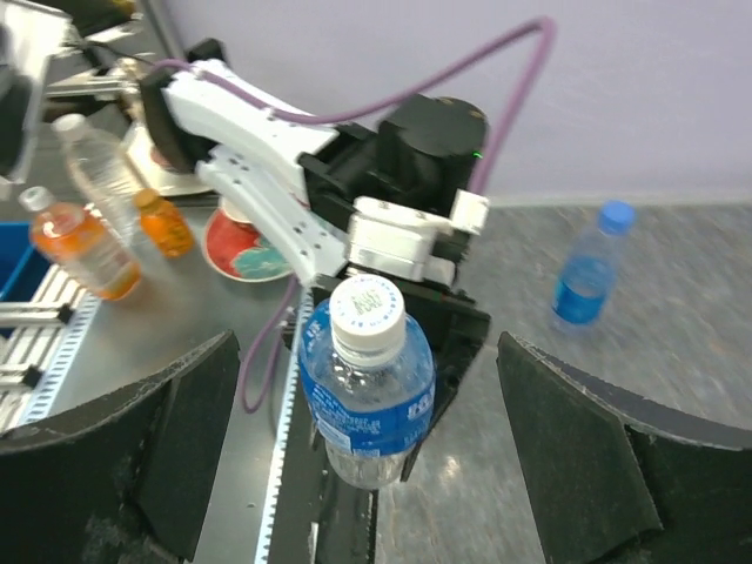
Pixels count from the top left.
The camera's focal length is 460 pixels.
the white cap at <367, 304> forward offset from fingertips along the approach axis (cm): 2.8
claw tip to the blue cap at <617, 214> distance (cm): 41.6
